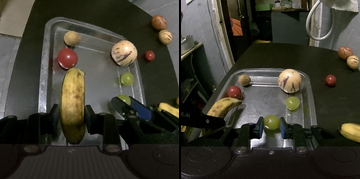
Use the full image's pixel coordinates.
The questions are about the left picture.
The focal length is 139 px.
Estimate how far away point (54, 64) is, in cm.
22.1
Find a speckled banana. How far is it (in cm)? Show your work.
Position in the image: (72, 104)
Edges: (59, 106), (84, 106)
Span in the image = 84 - 59 = 25 px
True span: about 2.6 cm
Depth = focal length * true span / span in the image = 139 * 2.6 / 25 = 14.5 cm
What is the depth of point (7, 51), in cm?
97.5
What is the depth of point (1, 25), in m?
1.02
